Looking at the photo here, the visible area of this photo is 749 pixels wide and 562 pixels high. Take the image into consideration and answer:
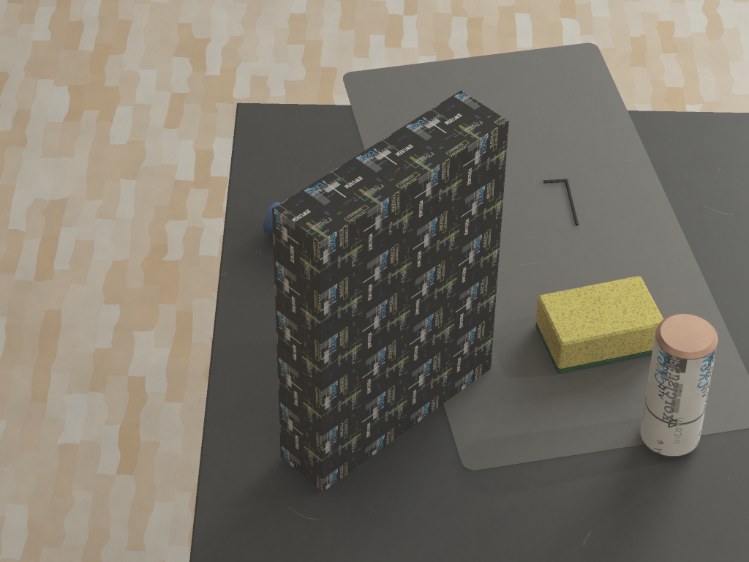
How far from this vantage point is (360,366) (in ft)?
5.606

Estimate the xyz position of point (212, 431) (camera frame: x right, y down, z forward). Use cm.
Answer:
(-14.5, 13.4, 182.5)

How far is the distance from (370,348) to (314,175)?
406mm

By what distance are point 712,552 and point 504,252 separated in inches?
15.73

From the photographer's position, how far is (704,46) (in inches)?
132.74

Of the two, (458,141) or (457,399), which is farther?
(457,399)

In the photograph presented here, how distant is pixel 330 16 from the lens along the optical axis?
134.63 inches

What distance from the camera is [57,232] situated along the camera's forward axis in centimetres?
303.8

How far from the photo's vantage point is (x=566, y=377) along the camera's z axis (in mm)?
1875

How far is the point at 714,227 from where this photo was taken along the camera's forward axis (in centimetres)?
202.2

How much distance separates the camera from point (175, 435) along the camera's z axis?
2.757 m

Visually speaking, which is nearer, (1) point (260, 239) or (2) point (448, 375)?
(2) point (448, 375)

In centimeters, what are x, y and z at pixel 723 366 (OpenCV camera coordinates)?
(32.2, 7.9, 188.7)

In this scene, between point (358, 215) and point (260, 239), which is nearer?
point (358, 215)

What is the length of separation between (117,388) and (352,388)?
1151mm

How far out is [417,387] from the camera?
179.8 centimetres

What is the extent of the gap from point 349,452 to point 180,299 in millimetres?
1202
